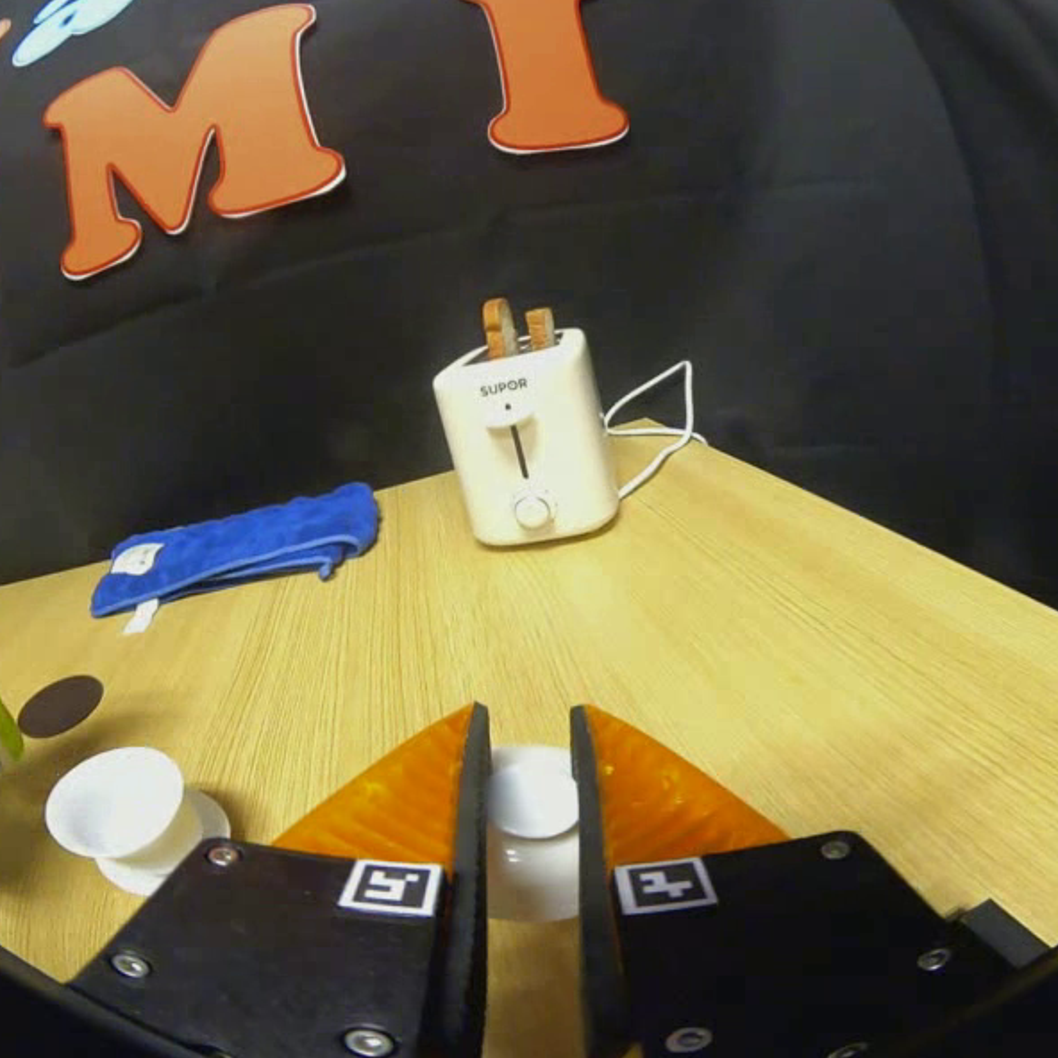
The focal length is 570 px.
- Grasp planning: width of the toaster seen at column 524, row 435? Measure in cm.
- About 12.2 cm.
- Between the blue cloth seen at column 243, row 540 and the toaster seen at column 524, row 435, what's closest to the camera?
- The toaster is the nearer one.
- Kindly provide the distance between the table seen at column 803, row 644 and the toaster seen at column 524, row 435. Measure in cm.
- About 25.9 cm apart.
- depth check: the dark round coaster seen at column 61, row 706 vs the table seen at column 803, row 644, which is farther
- The dark round coaster sits farther back.
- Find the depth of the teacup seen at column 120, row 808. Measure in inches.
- 5.9 in or so.
